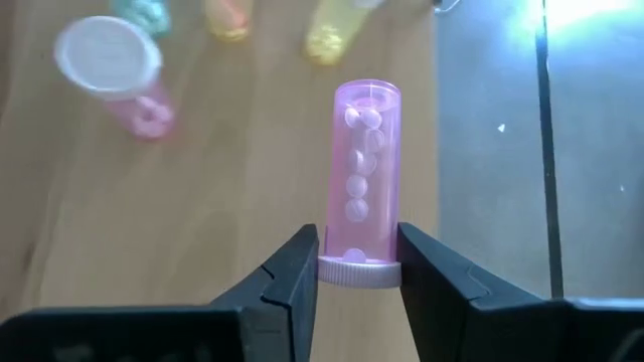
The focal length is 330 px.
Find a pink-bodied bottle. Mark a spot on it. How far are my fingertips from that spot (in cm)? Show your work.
Where the fingertips would meet: pixel (360, 236), depth ≈ 10.9 cm
Pink-bodied bottle: pixel (358, 136), depth ≈ 11.3 cm
Ahead = object depth − fingertip depth = 11.3 − 10.9 = 0.4 cm
Right of the fingertips ≈ 0.0 cm
Down from the fingertips ≈ -3.4 cm
Straight-line distance = √(ahead² + right² + down²) = √(0.4² + 0.0² + (-3.4)²) = 3.4 cm
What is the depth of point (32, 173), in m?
0.265
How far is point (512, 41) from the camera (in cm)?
155.5
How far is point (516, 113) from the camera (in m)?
1.509
